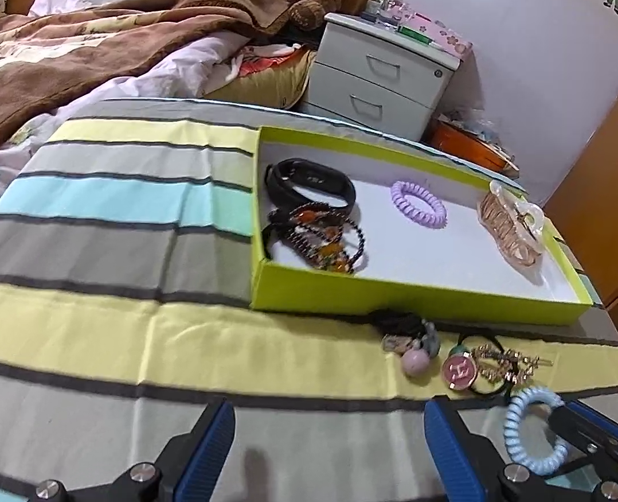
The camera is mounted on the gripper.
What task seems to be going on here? The robot seems to be sorting hair ties and bracelets into or out of a shallow box.
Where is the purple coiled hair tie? In the shallow green-edged box
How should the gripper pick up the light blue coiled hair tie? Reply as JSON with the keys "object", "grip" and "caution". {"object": "light blue coiled hair tie", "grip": "pinch one side of the ring gently", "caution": "avoid pulling or stretching the coil"}
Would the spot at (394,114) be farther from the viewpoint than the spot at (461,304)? yes
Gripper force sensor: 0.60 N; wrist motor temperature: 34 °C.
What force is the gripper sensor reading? The gripper force sensor reads 0.60 N.
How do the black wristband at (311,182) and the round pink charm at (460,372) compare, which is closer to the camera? the round pink charm
